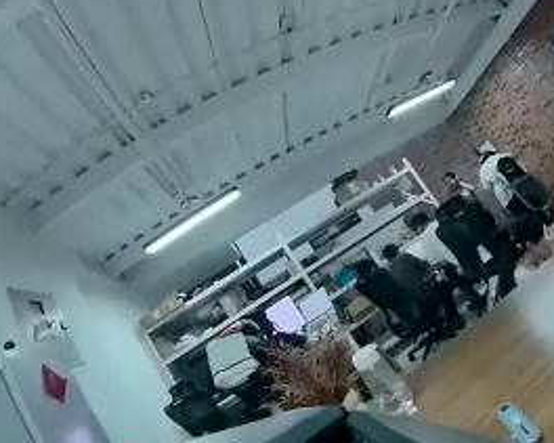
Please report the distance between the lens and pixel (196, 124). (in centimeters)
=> 250.9cm
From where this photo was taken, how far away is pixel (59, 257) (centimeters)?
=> 280.8cm
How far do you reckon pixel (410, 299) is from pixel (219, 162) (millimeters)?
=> 2378mm
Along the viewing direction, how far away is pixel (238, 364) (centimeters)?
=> 179.4cm
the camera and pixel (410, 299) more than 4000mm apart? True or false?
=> false
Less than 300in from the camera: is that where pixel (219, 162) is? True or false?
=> true
